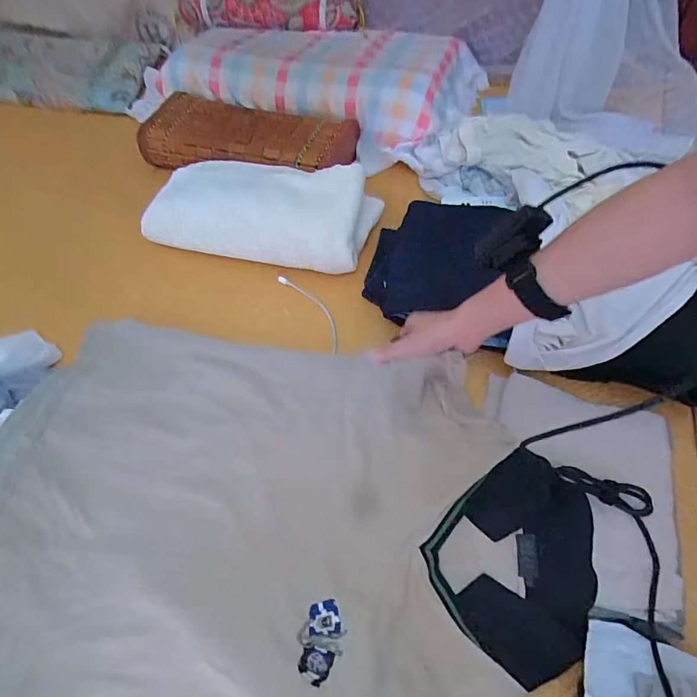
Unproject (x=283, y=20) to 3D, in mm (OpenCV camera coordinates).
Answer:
(-129, -650, 842)

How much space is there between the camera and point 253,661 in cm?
38.8

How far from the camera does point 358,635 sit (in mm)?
411

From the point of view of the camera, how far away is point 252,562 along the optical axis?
0.452 meters

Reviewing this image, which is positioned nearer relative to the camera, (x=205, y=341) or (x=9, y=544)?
(x=9, y=544)

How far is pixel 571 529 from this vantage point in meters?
0.417

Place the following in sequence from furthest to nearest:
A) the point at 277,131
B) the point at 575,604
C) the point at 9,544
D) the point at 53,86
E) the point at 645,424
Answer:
1. the point at 53,86
2. the point at 277,131
3. the point at 645,424
4. the point at 9,544
5. the point at 575,604

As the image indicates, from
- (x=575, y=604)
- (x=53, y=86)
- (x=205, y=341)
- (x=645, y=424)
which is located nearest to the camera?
(x=575, y=604)

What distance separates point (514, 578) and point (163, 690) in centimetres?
34.5

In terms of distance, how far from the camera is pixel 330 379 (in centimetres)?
54.8

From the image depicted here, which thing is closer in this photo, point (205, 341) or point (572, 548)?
point (572, 548)

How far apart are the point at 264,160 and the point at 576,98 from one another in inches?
22.80

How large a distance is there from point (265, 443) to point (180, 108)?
65.0cm

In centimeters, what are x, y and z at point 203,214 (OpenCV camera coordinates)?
(-22.1, -20.5, 64.9)

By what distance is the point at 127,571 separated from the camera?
45.6 centimetres

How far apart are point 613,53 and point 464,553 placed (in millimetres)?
858

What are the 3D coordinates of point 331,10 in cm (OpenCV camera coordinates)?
(-3.3, -65.8, 82.7)

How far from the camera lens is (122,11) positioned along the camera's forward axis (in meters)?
0.873

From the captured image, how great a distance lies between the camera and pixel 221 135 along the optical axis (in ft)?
2.420

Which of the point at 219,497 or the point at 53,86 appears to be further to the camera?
the point at 53,86

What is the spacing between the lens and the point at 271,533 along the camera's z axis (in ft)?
1.542

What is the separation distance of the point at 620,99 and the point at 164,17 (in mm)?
932

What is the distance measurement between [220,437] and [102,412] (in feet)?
0.512
